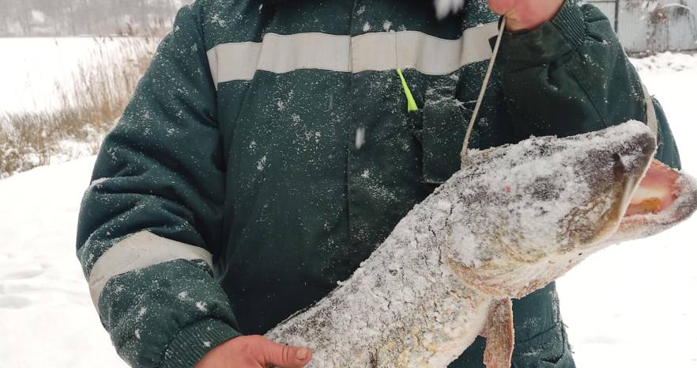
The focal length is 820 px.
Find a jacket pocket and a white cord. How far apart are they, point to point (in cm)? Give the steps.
Jacket pocket: pixel (442, 139), depth ~ 112.6 cm
White cord: pixel (482, 91), depth ~ 105.5 cm
Gap in the image plane ~ 7.2 cm
Depth gap = 112.6 - 105.5 = 7.1 cm
Straight-line distance = sqrt(gap in the image plane**2 + depth gap**2) = sqrt(7.2**2 + 7.1**2) = 10.1 cm
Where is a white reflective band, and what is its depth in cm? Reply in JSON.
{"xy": [350, 54], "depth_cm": 118.2}
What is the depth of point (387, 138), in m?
1.152
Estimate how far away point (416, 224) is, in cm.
108.5
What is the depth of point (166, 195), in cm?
115.1
